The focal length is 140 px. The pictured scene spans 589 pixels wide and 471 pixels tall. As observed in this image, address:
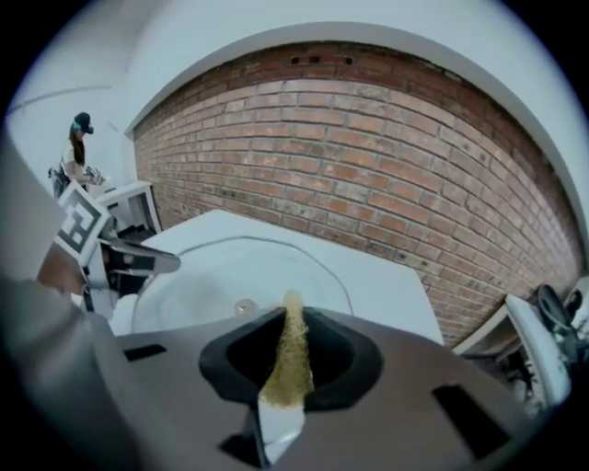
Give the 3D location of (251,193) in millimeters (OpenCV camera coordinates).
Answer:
(-202, -203, 601)

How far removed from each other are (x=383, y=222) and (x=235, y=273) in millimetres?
495

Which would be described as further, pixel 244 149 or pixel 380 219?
pixel 244 149

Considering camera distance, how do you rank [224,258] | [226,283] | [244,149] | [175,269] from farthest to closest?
[244,149]
[224,258]
[226,283]
[175,269]

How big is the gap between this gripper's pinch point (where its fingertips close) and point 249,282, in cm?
19.3

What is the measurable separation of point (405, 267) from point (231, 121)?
2.938 ft

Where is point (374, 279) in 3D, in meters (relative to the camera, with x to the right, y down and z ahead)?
(0.201, 0.106, 0.323)

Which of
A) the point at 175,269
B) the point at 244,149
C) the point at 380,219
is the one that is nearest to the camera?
the point at 175,269

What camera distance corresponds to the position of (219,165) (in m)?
0.599

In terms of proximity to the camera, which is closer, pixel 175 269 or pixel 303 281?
pixel 175 269

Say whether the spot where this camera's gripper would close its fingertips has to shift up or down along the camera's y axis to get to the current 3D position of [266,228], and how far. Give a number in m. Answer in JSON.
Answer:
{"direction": "up", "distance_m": 0.086}

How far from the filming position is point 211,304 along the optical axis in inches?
8.51

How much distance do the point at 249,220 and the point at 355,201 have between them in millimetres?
395

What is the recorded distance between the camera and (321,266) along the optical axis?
1.128ft

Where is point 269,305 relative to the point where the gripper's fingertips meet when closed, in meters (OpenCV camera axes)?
(-0.041, 0.070, 0.128)

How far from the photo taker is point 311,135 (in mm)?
414

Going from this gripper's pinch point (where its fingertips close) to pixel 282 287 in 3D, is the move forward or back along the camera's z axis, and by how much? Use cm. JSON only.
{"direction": "forward", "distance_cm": 16.9}

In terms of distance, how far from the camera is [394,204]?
411 mm

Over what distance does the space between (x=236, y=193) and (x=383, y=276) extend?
0.686 m

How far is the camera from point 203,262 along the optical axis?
0.297 m

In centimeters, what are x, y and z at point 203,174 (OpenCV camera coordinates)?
(-52.0, -36.1, 66.0)

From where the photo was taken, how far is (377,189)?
0.413 meters

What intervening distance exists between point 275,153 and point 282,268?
434mm

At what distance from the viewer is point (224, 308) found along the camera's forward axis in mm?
214

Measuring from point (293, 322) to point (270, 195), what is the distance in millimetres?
545

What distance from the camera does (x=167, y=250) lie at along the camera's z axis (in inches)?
11.73

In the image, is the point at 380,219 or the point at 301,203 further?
the point at 301,203
